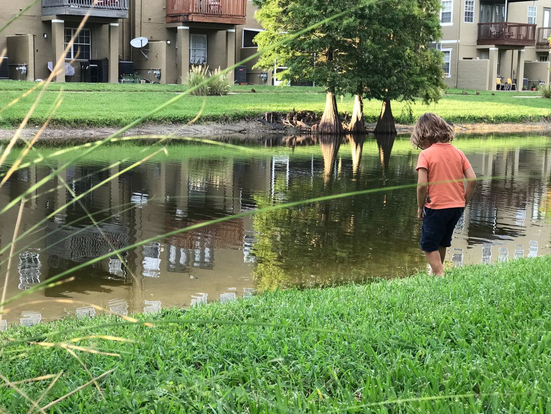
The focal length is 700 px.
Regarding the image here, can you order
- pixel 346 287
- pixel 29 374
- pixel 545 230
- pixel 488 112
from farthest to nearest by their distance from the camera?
pixel 488 112 > pixel 545 230 > pixel 346 287 > pixel 29 374

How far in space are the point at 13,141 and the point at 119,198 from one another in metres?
9.15

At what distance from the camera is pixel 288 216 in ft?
32.8

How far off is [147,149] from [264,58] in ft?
66.4

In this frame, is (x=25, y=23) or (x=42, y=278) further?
(x=25, y=23)

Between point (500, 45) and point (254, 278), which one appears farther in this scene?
point (500, 45)

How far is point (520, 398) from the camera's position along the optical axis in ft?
9.27

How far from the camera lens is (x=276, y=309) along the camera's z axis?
14.9 feet

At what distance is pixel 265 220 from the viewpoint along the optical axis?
380 inches

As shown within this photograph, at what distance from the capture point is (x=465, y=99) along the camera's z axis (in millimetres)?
34719

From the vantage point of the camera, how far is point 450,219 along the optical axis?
588 cm

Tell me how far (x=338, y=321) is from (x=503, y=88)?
44.5 metres

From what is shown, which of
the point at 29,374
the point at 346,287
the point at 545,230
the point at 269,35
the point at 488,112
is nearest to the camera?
the point at 29,374

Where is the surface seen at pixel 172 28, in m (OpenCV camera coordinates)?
(-5.05, -8.74, 34.22)

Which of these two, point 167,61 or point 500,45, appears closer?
point 167,61

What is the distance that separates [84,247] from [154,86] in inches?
890

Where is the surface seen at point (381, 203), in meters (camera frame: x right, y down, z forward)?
(1.69, -0.06, 11.11)

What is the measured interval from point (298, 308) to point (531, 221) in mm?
6370

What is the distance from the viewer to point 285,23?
22.1 metres

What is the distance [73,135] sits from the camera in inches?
770

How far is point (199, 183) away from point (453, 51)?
116ft

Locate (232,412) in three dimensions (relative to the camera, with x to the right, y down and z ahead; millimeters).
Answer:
(-171, 820, 2785)

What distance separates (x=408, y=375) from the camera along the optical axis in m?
3.09
